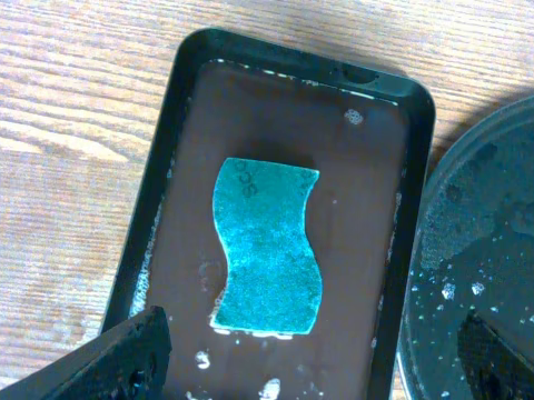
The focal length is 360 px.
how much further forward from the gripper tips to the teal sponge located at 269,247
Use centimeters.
~13.6 cm

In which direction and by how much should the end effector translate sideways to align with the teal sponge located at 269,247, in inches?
1.2 in left

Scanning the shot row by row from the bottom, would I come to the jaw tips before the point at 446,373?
no

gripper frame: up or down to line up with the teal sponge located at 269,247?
down

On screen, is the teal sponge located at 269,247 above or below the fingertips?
above

